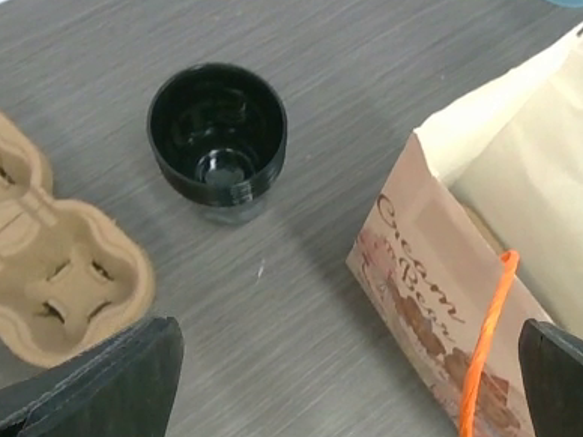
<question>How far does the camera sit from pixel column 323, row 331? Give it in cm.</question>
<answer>Its depth is about 48.2 centimetres.</answer>
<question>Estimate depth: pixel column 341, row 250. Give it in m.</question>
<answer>Maybe 0.504 metres.</answer>
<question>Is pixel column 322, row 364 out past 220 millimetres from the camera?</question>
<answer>yep</answer>
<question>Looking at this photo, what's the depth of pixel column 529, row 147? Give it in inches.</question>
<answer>I'd say 14.3 inches.</answer>
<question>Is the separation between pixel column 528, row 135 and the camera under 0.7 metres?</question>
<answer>yep</answer>
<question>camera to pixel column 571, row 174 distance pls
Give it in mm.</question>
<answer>It's roughly 342 millimetres from the lens.</answer>
